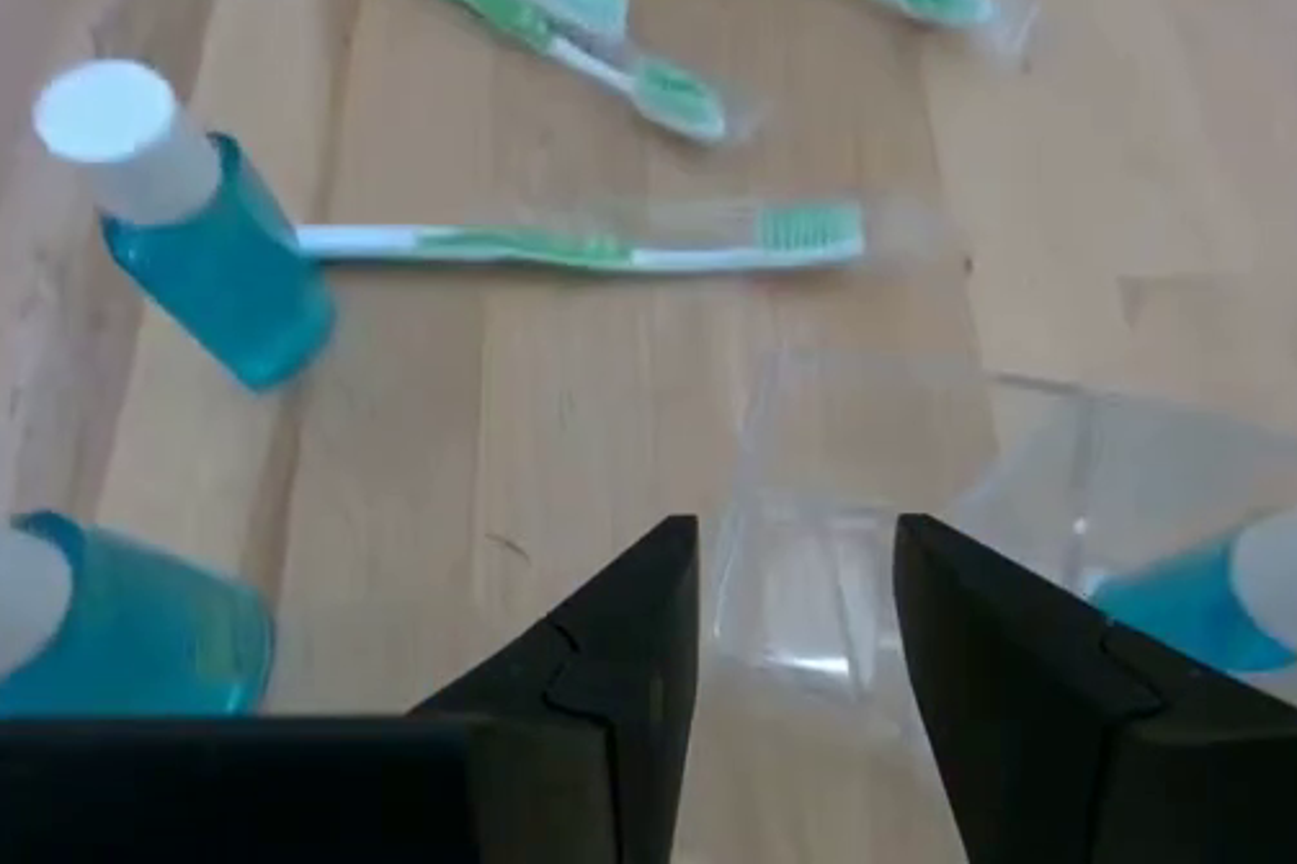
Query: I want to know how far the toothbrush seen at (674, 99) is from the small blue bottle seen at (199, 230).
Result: 138 millimeters
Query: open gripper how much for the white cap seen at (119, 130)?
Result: 21 millimeters
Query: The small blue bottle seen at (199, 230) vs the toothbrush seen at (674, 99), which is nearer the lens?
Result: the small blue bottle
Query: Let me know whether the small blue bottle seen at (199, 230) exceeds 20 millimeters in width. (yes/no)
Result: yes
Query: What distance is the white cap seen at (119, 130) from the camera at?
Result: 144 millimeters
